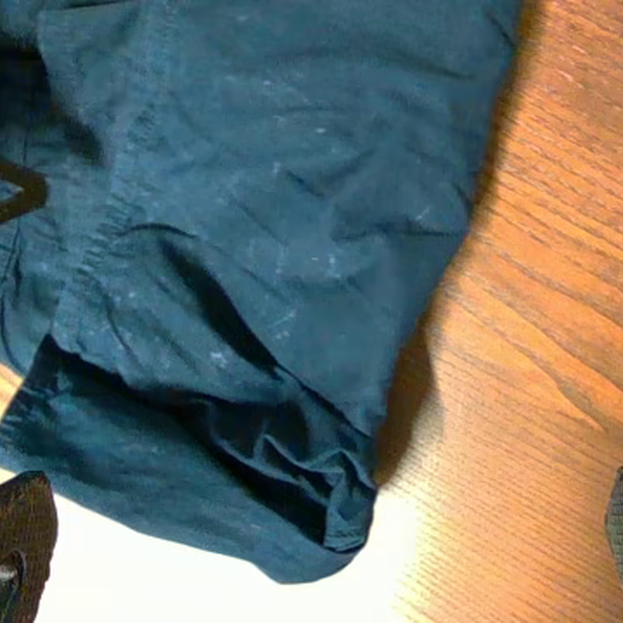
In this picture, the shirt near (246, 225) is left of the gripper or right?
Left

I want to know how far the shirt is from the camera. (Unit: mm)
About 299mm

